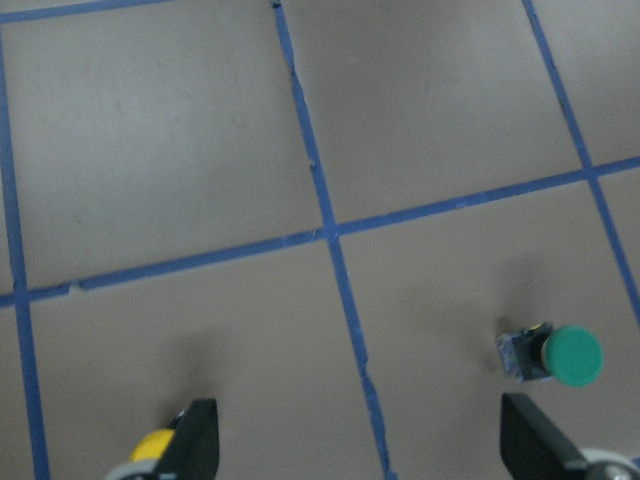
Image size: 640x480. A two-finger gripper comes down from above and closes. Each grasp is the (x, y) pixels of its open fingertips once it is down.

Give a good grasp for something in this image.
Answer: [[546, 311], [553, 400]]

